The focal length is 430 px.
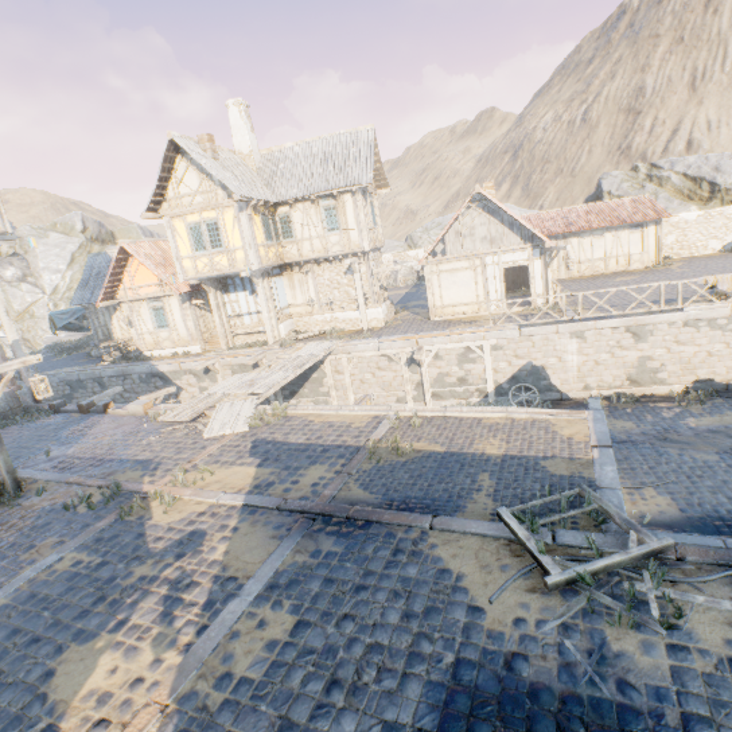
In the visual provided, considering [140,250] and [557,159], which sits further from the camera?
[557,159]

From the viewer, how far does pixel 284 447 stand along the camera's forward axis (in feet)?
34.3

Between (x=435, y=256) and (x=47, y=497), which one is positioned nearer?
(x=47, y=497)

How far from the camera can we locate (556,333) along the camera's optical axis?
677 inches

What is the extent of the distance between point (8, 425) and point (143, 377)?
7.19 m

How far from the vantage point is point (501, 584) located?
18.1 feet

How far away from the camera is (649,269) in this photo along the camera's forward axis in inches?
1028

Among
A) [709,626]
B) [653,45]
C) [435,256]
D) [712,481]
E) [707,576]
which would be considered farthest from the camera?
[653,45]

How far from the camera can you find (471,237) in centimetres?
2014

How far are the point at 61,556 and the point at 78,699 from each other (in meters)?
3.40

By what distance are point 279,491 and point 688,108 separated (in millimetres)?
68718

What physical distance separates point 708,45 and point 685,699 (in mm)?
79359

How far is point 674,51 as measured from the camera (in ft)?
187

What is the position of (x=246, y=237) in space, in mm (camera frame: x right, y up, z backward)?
(-5314, 5821, -19215)

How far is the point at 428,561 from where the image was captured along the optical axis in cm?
612

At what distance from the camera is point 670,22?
60911 millimetres

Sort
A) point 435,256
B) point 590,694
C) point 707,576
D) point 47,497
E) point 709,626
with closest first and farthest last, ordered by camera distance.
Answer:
1. point 590,694
2. point 709,626
3. point 707,576
4. point 47,497
5. point 435,256

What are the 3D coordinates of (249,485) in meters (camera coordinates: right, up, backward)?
(-2.36, -2.40, -9.03)

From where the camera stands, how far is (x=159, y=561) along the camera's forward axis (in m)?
7.19

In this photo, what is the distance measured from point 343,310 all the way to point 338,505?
1628 centimetres

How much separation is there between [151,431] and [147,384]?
36.7 feet

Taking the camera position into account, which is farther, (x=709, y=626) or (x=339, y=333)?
(x=339, y=333)

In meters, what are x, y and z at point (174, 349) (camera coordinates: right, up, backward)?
(-10.56, 1.01, -24.15)
